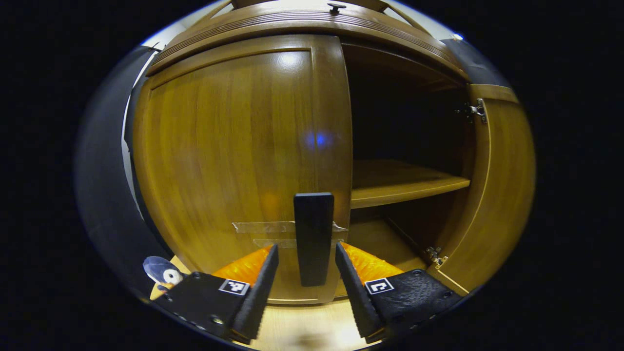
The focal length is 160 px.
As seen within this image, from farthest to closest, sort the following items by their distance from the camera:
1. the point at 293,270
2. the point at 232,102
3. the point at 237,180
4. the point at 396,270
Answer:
the point at 293,270
the point at 237,180
the point at 232,102
the point at 396,270

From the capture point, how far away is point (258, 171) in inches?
5.54

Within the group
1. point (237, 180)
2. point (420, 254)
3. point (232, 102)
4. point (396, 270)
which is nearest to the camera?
point (396, 270)

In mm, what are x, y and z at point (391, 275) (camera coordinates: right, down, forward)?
(52, 72, 72)

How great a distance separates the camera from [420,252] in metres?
0.302

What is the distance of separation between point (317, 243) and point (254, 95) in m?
0.160

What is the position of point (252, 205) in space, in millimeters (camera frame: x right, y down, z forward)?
(-61, 33, 151)

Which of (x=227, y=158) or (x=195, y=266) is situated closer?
(x=227, y=158)

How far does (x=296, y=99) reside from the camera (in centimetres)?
12.2

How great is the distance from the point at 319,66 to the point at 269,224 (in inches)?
7.47

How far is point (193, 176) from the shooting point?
0.432 feet

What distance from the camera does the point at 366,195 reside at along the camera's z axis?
0.465ft

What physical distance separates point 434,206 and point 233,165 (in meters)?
0.406

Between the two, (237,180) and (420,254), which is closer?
(237,180)

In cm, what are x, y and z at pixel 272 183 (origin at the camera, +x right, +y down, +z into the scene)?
(-3.7, 0.7, 14.6)

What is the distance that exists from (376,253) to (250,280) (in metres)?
0.399

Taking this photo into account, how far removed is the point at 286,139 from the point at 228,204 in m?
0.097

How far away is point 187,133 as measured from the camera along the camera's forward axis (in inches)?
4.56

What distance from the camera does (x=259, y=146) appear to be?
134mm

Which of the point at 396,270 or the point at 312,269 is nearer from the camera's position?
the point at 396,270

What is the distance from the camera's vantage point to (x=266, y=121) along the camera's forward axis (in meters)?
0.127

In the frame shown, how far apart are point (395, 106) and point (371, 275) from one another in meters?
0.440

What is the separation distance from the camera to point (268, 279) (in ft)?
0.288
